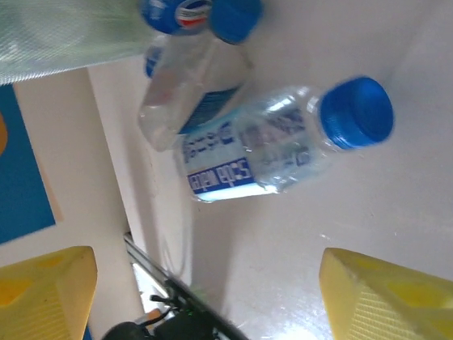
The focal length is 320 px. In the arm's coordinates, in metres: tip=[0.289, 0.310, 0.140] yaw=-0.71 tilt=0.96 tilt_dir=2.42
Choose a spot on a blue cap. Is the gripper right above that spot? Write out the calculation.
Blue cap: at (357, 116)
Going straight down, the gripper lands at: (414, 152)
Offset right in the picture ≈ -0.012 m
Offset up in the picture ≈ 0.024 m
Picture right, in the arm's axes = (cos(yaw), sin(yaw)) = (cos(-0.71), sin(-0.71)) = (0.758, -0.652)
Picture up, in the arm's axes = (-sin(yaw), cos(yaw)) = (0.652, 0.758)
Move = offset right · picture right + offset up · picture up = -0.012 · (0.758, -0.652) + 0.024 · (0.652, 0.758) = (0.007, 0.026) m
New position = tip + move = (0.289, 0.310) + (0.007, 0.026) = (0.296, 0.336) m
Length of the move = √(0.007² + 0.026²) = 0.027 m
Lined up (within 0.02 m)? 0.027 ≥ 0.02, so no
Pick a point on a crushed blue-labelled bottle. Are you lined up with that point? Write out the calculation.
Crushed blue-labelled bottle: at (278, 140)
Going straight down, the gripper lands at: (414, 152)
Offset right in the picture ≈ -0.049 m
Offset up in the picture ≈ 0.000 m
Picture right, in the arm's axes = (cos(yaw), sin(yaw)) = (cos(-0.71), sin(-0.71)) = (0.758, -0.652)
Picture up, in the arm's axes = (-sin(yaw), cos(yaw)) = (0.652, 0.758)
Move = offset right · picture right + offset up · picture up = -0.049 · (0.758, -0.652) + 0.000 · (0.652, 0.758) = (-0.037, 0.032) m
New position = tip + move = (0.289, 0.310) + (-0.037, 0.032) = (0.252, 0.342) m
Length of the move = √((-0.037)² + 0.032²) = 0.049 m
Lined up (within 0.02 m)? 0.049 ≥ 0.02, so no
